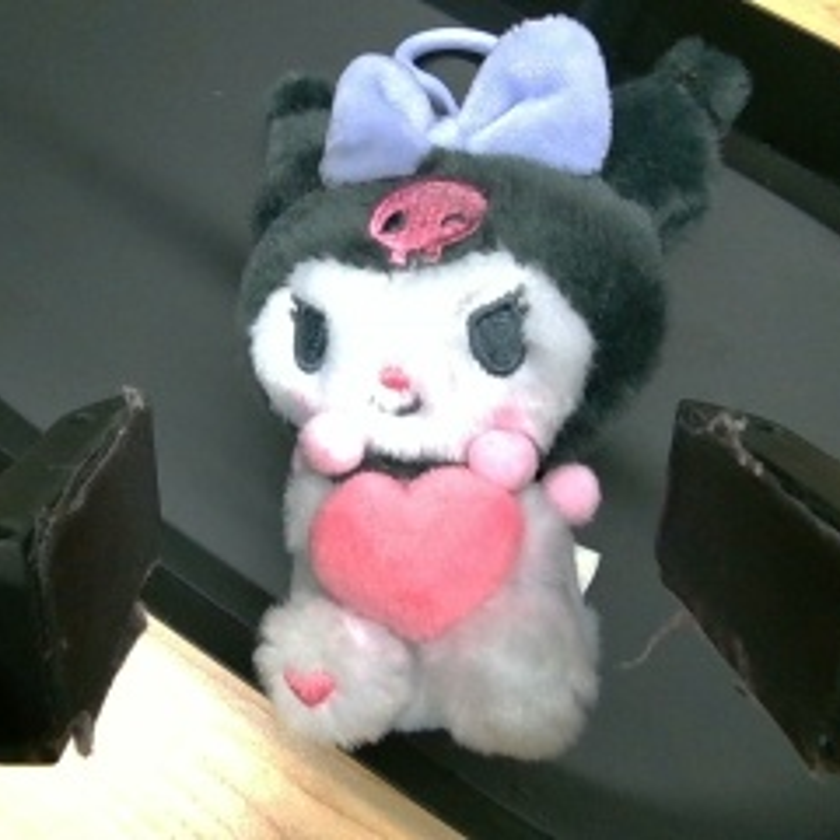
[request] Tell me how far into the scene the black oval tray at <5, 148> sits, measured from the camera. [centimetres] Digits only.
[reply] 18.0
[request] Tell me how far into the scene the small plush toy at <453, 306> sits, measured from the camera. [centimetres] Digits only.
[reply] 11.8
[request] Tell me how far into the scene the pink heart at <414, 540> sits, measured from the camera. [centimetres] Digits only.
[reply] 11.0
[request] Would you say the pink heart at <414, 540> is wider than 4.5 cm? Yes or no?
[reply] No
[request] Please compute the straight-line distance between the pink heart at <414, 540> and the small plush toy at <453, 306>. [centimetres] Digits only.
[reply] 3.7
